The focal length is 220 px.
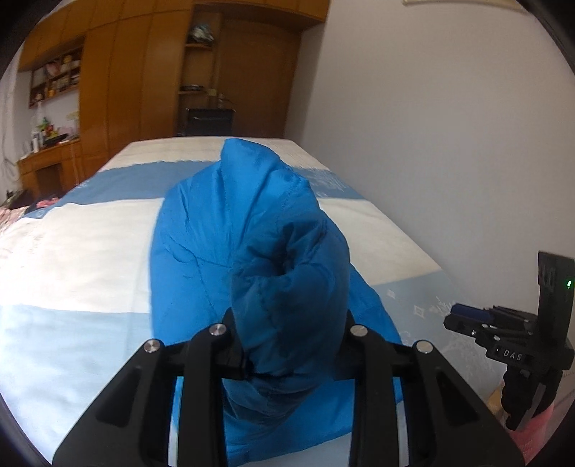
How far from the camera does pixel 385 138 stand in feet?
3.610

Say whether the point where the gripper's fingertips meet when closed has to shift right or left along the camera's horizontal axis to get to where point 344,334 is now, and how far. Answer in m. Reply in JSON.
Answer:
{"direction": "right", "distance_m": 0.023}

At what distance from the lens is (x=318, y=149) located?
1.883 metres

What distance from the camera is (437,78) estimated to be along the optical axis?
643 mm

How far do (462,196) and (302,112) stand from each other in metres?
1.991

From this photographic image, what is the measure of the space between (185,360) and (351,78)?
1.811 metres

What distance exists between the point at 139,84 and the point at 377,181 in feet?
7.179

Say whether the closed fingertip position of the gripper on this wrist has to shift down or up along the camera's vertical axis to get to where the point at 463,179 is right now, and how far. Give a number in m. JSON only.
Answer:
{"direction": "up", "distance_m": 0.267}

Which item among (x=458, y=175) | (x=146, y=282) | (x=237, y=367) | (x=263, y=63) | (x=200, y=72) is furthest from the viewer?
(x=263, y=63)

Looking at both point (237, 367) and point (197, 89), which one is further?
point (197, 89)

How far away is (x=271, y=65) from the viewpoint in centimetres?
211.4

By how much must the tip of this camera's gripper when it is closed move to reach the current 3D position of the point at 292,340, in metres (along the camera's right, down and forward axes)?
(0.002, 0.002, -0.060)

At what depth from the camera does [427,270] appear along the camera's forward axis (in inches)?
16.43

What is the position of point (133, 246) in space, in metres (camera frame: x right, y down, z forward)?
(-0.282, 0.019, 0.325)

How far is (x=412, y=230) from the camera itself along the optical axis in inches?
38.60

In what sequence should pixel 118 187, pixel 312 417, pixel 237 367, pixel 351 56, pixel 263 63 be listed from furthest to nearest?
1. pixel 263 63
2. pixel 351 56
3. pixel 118 187
4. pixel 312 417
5. pixel 237 367

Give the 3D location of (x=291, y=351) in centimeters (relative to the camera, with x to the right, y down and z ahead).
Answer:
(0.1, 4.1, 6.9)

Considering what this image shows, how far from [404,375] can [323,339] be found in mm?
36

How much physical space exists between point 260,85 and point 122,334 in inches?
112.60

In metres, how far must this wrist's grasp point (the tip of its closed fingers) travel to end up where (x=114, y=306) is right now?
0.269

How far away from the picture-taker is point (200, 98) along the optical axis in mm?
1810

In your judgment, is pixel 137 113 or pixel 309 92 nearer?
pixel 137 113

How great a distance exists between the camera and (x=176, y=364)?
2.44 inches

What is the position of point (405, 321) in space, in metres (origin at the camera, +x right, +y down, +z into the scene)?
(0.189, 0.137, 0.295)

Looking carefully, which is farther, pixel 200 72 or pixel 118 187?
pixel 200 72

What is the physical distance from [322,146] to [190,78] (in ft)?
4.959

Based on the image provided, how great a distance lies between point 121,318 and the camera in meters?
0.212
